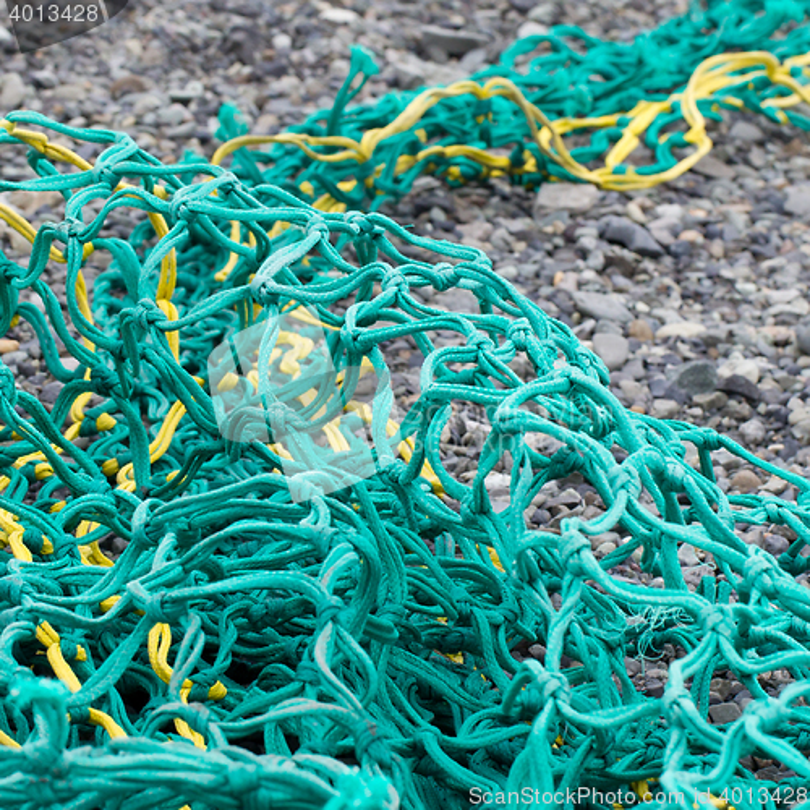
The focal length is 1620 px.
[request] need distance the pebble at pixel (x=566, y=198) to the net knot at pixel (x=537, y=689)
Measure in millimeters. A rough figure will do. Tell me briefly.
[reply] The distance is about 604 mm.
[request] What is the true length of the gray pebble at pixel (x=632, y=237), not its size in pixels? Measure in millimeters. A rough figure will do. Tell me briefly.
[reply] Estimated 46 mm.
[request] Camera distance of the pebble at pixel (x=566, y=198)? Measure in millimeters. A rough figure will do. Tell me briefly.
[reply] It's roughly 1215 mm from the lens.
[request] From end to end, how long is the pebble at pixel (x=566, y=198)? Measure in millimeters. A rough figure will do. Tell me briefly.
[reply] Somewhere around 49 mm.
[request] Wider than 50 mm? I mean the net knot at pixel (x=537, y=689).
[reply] No.
